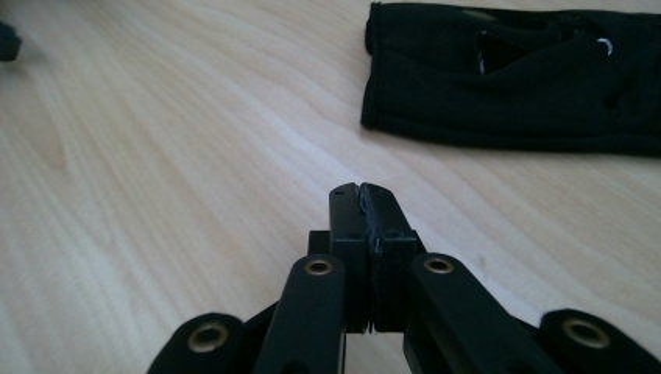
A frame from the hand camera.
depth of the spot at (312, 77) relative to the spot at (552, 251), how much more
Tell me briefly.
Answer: The depth of the spot at (312, 77) exceeds that of the spot at (552, 251) by 4.8 cm.
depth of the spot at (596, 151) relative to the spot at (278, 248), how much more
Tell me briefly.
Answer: The depth of the spot at (596, 151) exceeds that of the spot at (278, 248) by 2.5 cm.
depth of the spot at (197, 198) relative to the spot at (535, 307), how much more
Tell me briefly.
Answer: The depth of the spot at (197, 198) exceeds that of the spot at (535, 307) by 2.1 cm.
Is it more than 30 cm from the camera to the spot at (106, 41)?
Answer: No.
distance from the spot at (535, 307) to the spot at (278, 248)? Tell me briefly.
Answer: Measured point to point, the spot at (535, 307) and the spot at (278, 248) are 10.0 cm apart.
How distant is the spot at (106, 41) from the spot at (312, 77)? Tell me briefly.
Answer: Measured in 3D, the distance from the spot at (312, 77) to the spot at (106, 41) is 12.8 cm.
